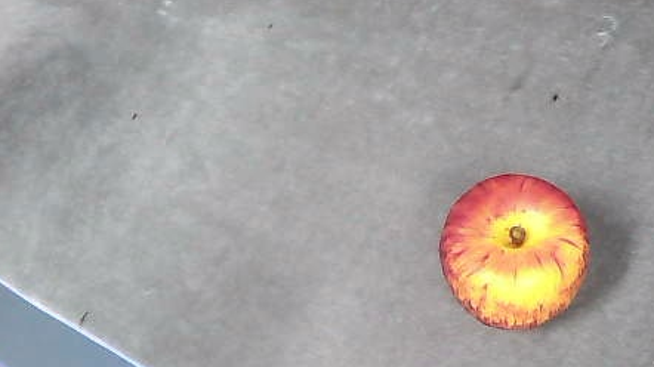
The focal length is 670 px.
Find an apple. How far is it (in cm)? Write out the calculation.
Pixel: (515, 237)
Edges: (514, 173), (514, 327)
Size in the image = 327 - 173 = 154 px
Actual size ~ 7.3 cm
Depth = focal length * actual size / size in the image = 670 * 7.3 / 154 = 31.8 cm
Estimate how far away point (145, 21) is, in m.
0.54
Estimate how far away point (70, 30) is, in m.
0.57
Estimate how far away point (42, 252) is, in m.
0.48
